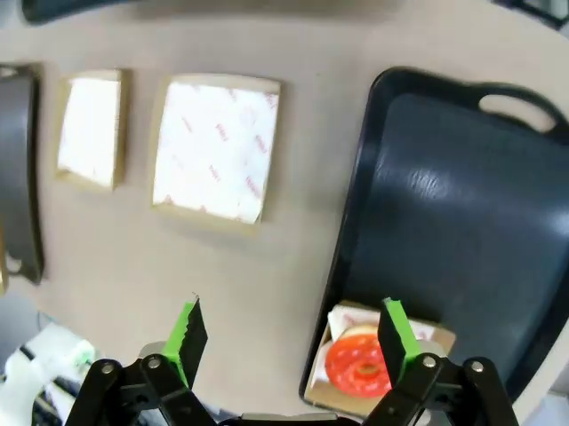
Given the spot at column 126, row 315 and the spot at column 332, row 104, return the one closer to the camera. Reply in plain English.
the spot at column 332, row 104

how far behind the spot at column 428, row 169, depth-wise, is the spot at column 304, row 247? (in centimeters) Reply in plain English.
My estimate is 5.9 centimeters.

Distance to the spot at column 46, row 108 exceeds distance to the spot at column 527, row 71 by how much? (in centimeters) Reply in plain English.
The spot at column 46, row 108 is 15.6 centimeters farther back.

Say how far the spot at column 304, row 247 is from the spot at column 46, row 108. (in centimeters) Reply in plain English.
Around 44.2 centimeters.

